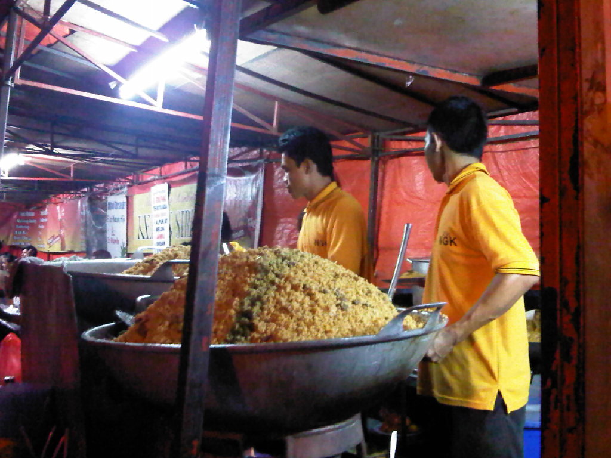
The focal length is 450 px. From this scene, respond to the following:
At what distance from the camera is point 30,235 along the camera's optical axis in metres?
16.4

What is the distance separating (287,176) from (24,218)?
680 inches

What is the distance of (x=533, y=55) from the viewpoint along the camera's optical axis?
2.75 meters

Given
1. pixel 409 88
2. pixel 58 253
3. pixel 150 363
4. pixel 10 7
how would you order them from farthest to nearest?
1. pixel 58 253
2. pixel 409 88
3. pixel 10 7
4. pixel 150 363

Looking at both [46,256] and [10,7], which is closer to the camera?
[10,7]

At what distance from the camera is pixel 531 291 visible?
134 inches

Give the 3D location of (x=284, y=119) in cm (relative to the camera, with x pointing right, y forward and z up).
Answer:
(-26, 566, 136)

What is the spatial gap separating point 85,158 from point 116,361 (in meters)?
8.78

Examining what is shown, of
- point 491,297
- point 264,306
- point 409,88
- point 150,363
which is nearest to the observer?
point 150,363

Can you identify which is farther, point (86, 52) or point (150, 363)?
point (86, 52)

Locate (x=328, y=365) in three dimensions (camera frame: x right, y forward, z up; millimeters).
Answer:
(40, 786, -236)

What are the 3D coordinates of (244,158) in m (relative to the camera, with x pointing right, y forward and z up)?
(-0.95, 7.05, 1.10)

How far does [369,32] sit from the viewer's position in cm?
263

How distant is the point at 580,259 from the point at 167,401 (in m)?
0.88

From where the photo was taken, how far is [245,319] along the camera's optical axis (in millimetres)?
944

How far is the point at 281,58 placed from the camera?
375 cm

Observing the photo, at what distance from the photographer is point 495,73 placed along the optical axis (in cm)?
303

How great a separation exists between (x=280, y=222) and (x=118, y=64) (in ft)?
8.97

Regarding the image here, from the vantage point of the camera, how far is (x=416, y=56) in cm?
288

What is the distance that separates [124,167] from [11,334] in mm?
7892

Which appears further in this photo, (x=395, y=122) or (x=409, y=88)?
(x=395, y=122)

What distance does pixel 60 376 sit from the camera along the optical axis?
1.59 m

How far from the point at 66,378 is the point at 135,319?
0.65 meters
